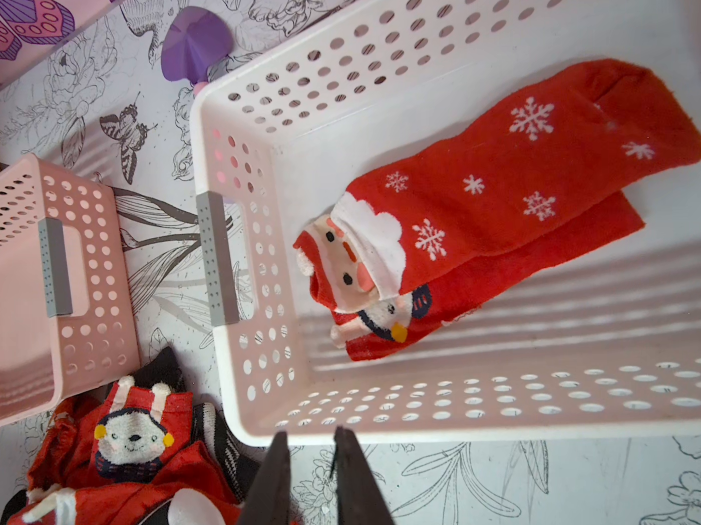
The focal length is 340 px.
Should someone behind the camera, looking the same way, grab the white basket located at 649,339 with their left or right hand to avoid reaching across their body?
Right.

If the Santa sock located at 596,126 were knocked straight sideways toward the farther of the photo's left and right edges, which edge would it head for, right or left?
Left.

